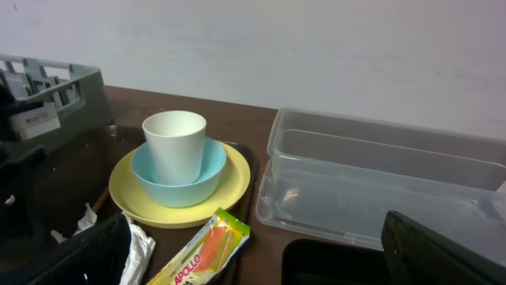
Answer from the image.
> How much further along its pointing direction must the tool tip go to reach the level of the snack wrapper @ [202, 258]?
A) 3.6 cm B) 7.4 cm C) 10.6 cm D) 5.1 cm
C)
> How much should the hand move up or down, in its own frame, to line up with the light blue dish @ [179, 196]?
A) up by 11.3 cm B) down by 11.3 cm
B)
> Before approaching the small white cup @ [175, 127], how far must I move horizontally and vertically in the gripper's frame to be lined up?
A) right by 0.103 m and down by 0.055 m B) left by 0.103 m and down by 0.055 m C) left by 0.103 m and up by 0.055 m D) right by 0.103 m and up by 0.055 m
B)
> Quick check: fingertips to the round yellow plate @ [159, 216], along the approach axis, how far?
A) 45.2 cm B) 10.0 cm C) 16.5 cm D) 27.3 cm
C)
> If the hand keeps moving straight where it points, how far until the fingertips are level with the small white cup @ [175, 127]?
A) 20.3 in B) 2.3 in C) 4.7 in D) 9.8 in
D)
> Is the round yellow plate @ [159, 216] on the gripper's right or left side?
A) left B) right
A)
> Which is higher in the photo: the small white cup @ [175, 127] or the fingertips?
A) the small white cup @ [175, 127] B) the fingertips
A)
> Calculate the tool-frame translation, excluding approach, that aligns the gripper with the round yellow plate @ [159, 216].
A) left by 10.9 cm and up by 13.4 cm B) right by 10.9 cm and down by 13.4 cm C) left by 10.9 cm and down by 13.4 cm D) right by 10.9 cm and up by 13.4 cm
C)
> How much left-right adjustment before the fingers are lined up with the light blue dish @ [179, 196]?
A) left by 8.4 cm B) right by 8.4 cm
A)
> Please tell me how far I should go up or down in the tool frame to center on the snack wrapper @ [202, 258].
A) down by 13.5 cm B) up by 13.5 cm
A)
